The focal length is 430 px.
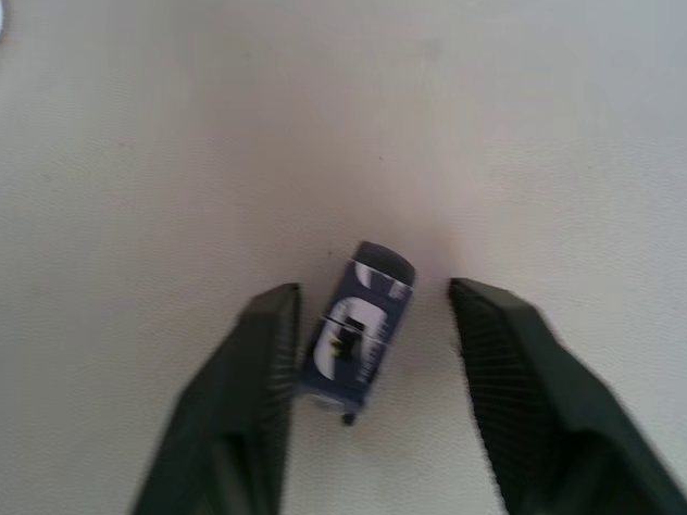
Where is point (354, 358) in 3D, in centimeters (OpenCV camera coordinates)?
(0.2, 2.0, 8.6)

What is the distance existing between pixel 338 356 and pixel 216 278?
0.117 ft

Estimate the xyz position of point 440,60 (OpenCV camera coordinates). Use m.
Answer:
(0.026, -0.052, 0.114)

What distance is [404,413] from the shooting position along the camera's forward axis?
9.5 centimetres

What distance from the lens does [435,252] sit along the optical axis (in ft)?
0.34

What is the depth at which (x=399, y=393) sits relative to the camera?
9.7cm

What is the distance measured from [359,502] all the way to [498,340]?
0.152 feet

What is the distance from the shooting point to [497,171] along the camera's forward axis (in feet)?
0.36

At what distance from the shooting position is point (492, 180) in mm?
108

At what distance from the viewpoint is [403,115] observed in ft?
0.36

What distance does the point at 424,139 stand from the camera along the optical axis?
109 mm

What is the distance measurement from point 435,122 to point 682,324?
3.03 inches

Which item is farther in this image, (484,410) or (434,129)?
(434,129)

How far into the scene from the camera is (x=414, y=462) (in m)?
0.09

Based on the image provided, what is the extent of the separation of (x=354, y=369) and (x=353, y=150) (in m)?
0.05

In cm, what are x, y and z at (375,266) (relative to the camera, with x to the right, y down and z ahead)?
(0.7, 0.2, 9.0)

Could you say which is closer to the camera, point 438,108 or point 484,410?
point 484,410

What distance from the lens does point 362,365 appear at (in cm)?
8.6

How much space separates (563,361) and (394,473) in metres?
0.04

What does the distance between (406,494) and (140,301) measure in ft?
0.24
